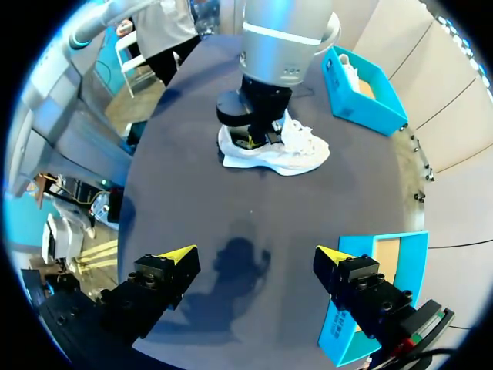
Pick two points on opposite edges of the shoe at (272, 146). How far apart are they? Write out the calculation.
Physical size ≈ 24.3 cm
Endpoints: (224, 158), (317, 136)
Size in pixels = √((317 − 224)² + (158 − 136)²) = 96 px
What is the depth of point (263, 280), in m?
0.357
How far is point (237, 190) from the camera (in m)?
0.406
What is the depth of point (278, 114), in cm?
25.2
